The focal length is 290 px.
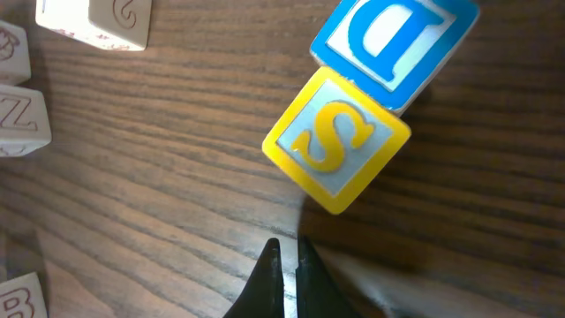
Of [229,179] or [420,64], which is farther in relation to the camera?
[229,179]

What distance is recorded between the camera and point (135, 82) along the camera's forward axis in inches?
5.39

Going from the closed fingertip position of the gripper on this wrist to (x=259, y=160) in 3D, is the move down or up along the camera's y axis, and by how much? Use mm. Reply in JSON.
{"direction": "up", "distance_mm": 34}

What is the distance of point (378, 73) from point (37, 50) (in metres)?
0.188

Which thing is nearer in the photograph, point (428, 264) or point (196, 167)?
point (428, 264)

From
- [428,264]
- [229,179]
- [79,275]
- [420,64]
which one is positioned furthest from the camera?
[79,275]

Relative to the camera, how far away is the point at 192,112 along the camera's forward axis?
126 mm

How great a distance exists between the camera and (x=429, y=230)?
3.75 inches

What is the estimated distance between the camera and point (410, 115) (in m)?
0.097

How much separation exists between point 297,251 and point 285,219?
0.042 ft

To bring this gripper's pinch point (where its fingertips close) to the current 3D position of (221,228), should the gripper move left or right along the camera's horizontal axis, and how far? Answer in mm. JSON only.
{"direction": "left", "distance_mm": 25}

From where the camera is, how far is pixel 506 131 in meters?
0.088

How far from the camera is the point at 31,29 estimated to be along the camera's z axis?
0.531 feet

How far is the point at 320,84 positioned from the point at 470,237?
69 millimetres

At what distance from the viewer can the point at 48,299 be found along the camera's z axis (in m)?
0.159

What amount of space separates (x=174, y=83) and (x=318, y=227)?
89mm

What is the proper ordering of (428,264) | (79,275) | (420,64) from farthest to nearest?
(79,275) > (428,264) > (420,64)

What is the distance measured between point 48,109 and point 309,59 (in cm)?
14.9

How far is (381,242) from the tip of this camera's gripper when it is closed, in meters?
0.037

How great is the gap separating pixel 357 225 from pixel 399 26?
66 millimetres

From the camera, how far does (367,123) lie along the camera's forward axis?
73 millimetres

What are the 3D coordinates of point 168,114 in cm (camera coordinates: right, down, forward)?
(-5.1, -2.0, 13.1)

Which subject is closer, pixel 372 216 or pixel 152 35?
pixel 372 216

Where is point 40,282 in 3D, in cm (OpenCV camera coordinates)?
(-13.6, 7.1, 16.1)

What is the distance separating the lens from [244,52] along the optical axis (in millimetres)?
117

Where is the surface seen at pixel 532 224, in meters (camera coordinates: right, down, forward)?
(0.077, 0.020, 0.086)

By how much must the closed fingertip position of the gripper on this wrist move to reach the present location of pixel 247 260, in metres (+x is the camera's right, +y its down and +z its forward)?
(-0.013, 0.007, 0.023)
